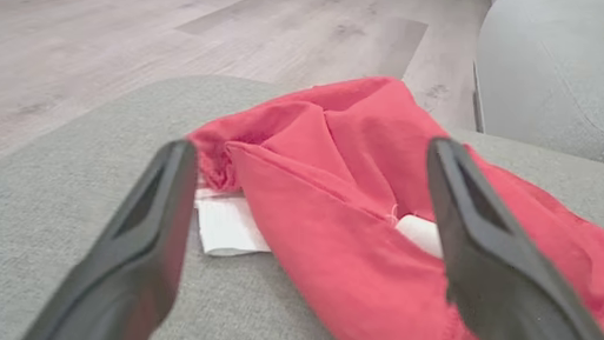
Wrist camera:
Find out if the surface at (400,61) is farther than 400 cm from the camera No.
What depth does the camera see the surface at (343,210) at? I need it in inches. Around 10.6 in.
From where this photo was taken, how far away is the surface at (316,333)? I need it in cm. That's 25.1 cm.
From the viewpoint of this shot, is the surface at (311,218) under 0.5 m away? Yes.
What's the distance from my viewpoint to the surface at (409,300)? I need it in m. It's 0.235 m away.
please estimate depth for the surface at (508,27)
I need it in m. Roughly 1.229 m.
